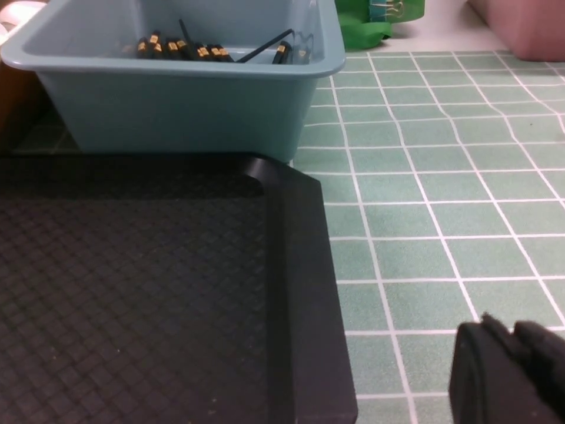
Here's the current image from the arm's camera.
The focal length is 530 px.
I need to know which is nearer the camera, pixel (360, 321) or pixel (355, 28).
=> pixel (360, 321)
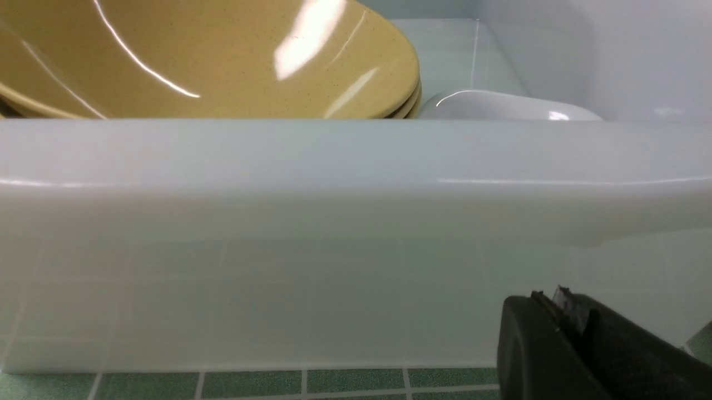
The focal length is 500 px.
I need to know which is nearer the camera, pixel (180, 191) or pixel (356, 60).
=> pixel (180, 191)
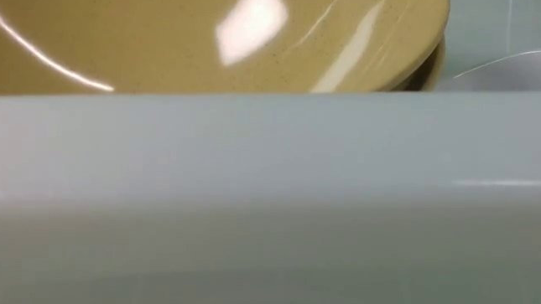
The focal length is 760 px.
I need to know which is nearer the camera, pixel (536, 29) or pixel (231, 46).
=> pixel (231, 46)
